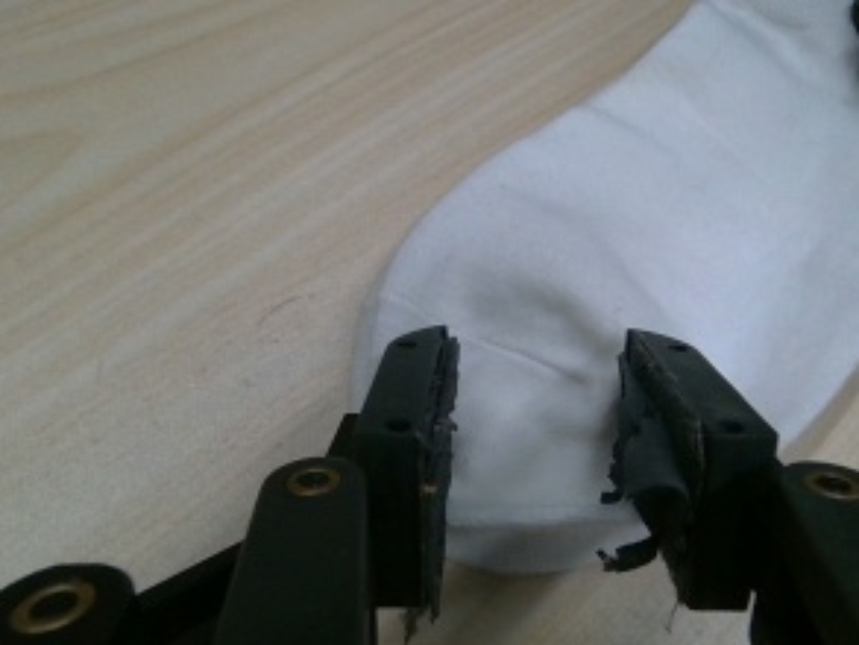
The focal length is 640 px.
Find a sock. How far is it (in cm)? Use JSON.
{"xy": [710, 221], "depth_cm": 13.6}
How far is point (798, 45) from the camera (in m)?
0.17
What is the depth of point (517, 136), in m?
0.15
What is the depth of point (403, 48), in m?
0.16
